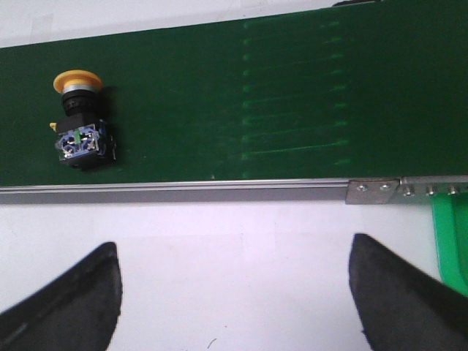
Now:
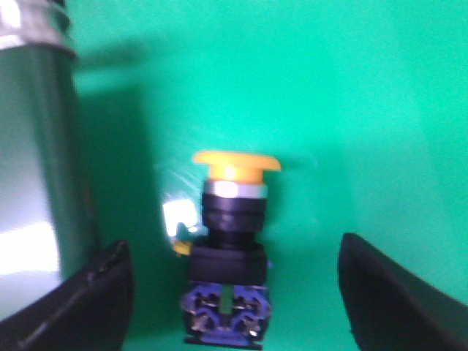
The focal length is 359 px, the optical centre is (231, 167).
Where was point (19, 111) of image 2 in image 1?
out of view
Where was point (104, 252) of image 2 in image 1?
on the gripper
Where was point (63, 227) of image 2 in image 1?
out of view
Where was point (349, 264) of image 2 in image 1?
on the gripper
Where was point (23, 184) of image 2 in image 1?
out of view
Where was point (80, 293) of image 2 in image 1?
on the gripper
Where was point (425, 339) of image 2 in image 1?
on the gripper
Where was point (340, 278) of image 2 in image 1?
on the gripper
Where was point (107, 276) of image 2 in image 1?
on the gripper
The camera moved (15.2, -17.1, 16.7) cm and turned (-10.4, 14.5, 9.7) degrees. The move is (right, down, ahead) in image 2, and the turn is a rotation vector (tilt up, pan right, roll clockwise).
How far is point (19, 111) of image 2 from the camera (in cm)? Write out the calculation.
In image 1: out of view, so can't triangulate
Depth: about 11.5 cm
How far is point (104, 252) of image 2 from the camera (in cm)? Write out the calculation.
In image 1: it moves with the camera, so can't triangulate
Depth: about 10.4 cm
